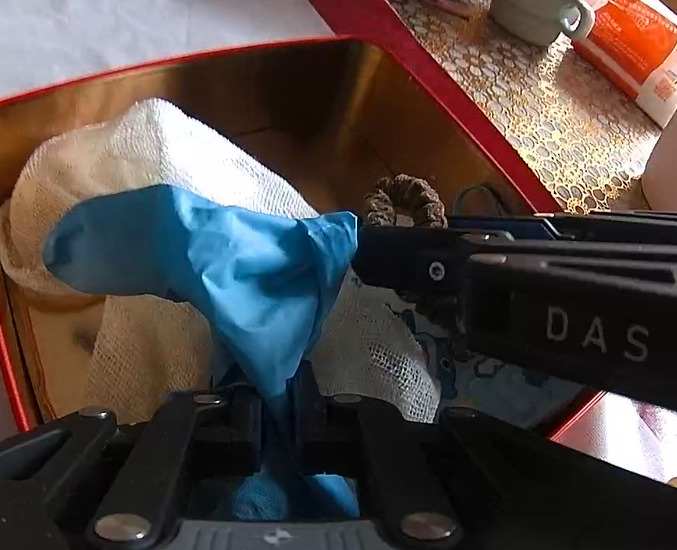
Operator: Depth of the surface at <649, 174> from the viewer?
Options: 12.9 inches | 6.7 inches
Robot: 12.9 inches
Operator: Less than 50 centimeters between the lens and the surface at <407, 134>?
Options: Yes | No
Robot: Yes
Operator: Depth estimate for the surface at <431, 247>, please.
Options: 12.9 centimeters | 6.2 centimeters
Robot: 12.9 centimeters
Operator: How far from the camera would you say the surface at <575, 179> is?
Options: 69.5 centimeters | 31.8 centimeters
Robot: 31.8 centimeters
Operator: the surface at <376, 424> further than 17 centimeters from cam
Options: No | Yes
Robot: No
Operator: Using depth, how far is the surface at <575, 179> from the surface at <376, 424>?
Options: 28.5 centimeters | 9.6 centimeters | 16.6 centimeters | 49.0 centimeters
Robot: 28.5 centimeters
